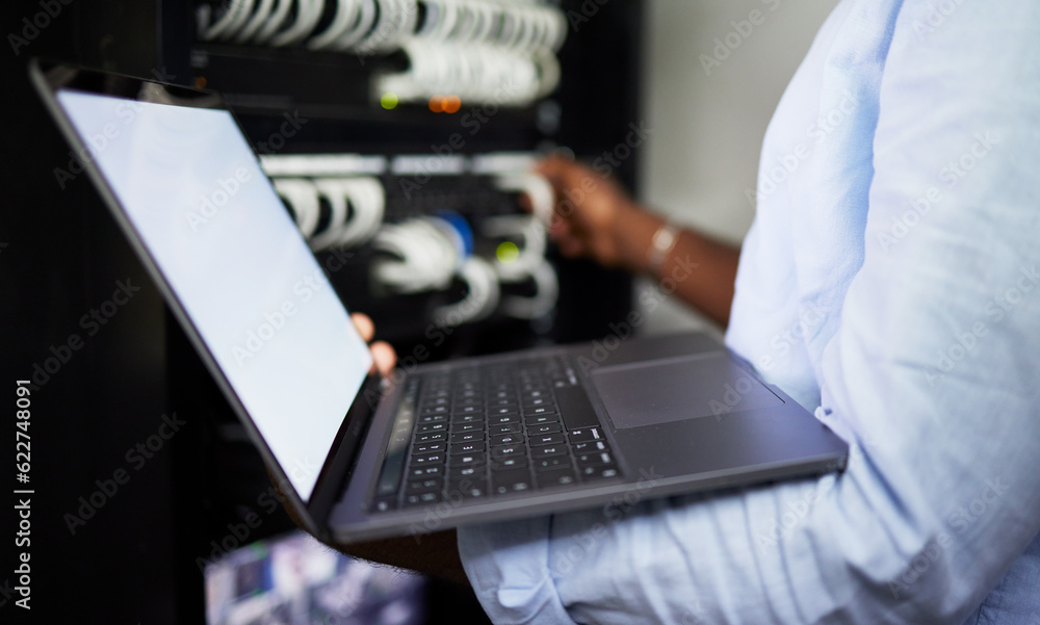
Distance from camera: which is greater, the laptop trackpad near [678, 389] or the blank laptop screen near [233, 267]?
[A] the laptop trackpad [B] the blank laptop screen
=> A
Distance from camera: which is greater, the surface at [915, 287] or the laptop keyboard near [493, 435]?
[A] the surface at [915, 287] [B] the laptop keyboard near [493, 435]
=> B
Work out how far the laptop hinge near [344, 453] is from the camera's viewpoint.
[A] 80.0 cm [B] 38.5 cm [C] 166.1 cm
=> B
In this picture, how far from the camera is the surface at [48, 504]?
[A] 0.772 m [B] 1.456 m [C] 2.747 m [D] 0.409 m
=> D
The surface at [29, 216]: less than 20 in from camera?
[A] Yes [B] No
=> A
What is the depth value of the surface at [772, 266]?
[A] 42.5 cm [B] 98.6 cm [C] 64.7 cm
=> A
